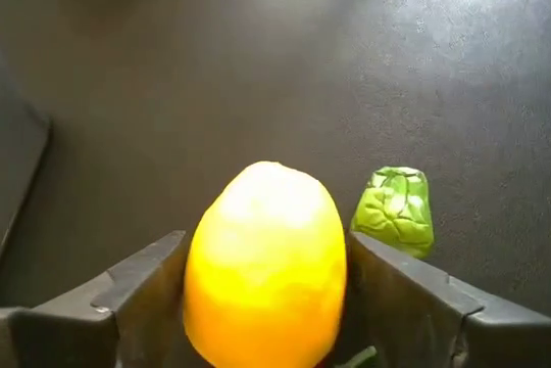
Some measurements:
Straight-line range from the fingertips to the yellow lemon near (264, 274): 1 inch.
